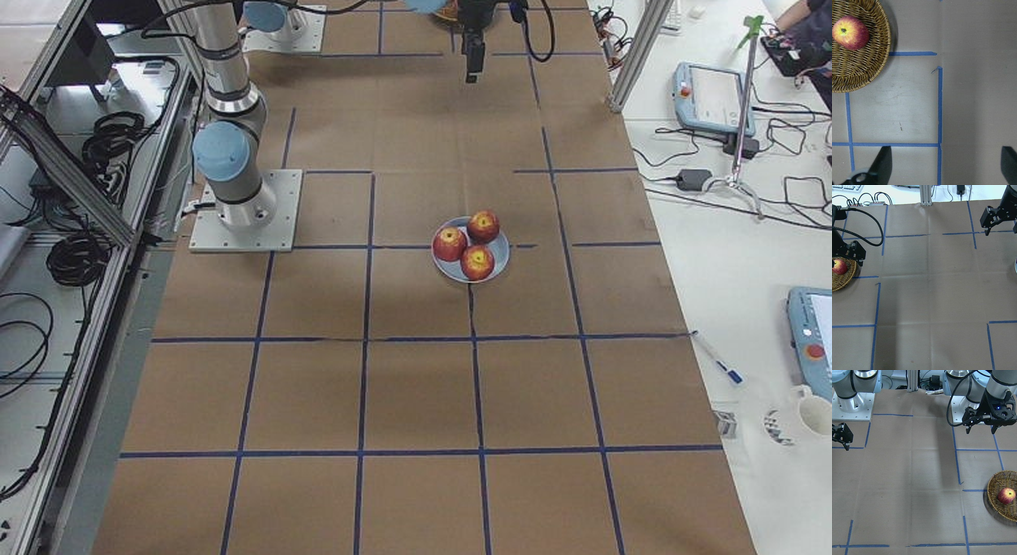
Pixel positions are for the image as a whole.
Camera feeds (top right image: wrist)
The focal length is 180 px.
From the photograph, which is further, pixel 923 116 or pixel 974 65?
pixel 923 116

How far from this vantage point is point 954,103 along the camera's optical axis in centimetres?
44.7

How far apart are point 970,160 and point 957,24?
346 mm

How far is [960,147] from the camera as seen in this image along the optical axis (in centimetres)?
46.6

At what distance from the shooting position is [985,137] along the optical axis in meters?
0.459

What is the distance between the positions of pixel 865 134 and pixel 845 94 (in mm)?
116

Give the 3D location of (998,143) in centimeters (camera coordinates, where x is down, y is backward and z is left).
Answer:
(13.4, -46.0, -19.3)

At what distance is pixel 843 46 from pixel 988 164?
45.7cm

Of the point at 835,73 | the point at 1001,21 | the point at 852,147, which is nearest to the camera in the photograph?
the point at 1001,21

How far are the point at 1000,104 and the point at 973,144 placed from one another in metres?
0.124

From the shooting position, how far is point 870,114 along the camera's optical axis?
0.463m

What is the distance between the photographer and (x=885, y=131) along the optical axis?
1.539 ft

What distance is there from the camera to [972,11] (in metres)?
0.409

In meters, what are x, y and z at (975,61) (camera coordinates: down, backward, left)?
(-0.076, -0.427, -0.123)

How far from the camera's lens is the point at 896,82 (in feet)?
1.461

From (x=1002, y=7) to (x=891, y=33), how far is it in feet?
0.868

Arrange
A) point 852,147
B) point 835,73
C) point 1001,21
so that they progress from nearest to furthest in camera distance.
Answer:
1. point 1001,21
2. point 835,73
3. point 852,147

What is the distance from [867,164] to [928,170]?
0.167 metres

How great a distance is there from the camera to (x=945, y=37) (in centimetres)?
42.2

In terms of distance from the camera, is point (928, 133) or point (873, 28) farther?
point (928, 133)

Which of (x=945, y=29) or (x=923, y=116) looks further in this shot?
(x=923, y=116)

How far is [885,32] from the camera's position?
0.404 meters

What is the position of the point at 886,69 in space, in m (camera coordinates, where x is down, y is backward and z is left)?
(-0.057, -0.441, 0.094)
